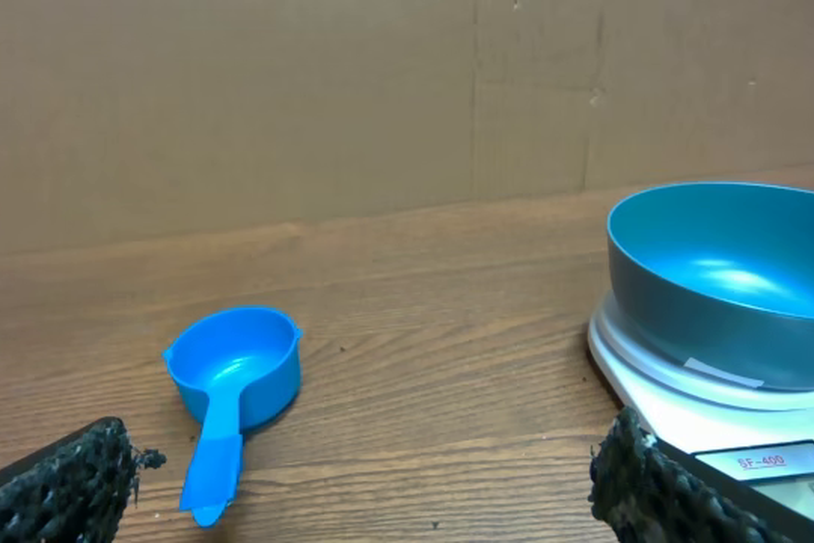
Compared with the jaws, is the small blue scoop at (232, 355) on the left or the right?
For the small blue scoop at (232, 355), it's left.
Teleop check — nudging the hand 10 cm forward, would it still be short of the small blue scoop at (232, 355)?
yes
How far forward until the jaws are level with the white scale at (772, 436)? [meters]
0.124 m in the pointing direction.
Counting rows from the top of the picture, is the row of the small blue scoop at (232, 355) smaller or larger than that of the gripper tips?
The row number is smaller for the small blue scoop at (232, 355).
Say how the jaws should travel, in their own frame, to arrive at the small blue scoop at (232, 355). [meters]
Shift 0.107 m left, 0.146 m down and 0.233 m forward.
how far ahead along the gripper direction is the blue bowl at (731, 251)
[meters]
Approx. 0.255 m.
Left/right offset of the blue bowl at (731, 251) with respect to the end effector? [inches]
Looks like 10.3 in right.
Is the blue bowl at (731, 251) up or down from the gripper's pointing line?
For pointing at the blue bowl at (731, 251), the required vertical shift in the tool frame is down.
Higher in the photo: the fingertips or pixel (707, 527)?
The fingertips are higher in the photo.
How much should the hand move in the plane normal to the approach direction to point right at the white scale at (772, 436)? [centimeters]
The alignment correction needed for the white scale at (772, 436) in the gripper's own frame is 21.4 cm right and 12.0 cm down.
